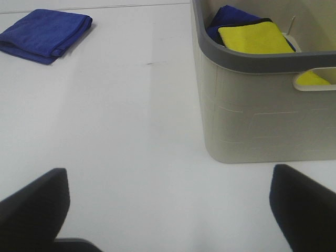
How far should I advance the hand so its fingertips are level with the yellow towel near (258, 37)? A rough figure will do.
It's 15 inches.

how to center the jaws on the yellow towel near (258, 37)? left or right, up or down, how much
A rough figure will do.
7 inches right and 1 inch up, then it's aligned.

